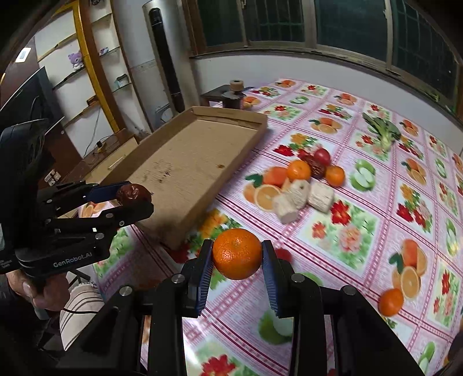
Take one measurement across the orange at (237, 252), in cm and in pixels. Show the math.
Real span ≈ 3.3 cm
Endpoints: (237, 228), (237, 280)
Span in pixels = 280 − 228 = 52 px
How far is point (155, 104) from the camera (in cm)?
184.4
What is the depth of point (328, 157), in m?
0.26
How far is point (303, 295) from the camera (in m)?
0.06
